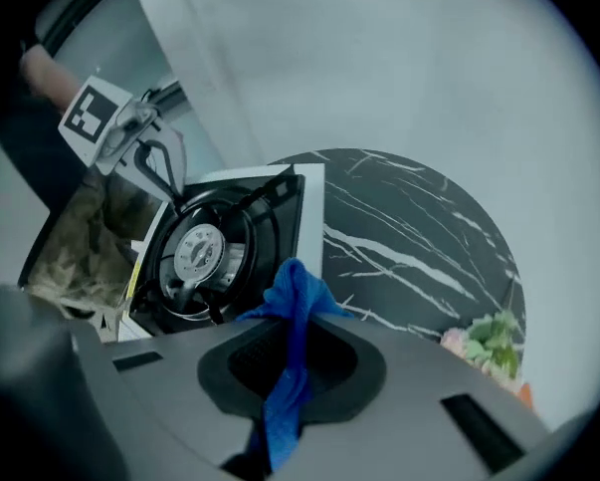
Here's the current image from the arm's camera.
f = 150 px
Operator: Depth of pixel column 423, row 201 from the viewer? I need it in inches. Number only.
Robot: 9
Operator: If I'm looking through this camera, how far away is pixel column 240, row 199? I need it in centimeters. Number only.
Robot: 16
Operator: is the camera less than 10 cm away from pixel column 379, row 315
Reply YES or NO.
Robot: NO
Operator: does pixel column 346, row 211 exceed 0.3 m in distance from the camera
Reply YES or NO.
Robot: NO
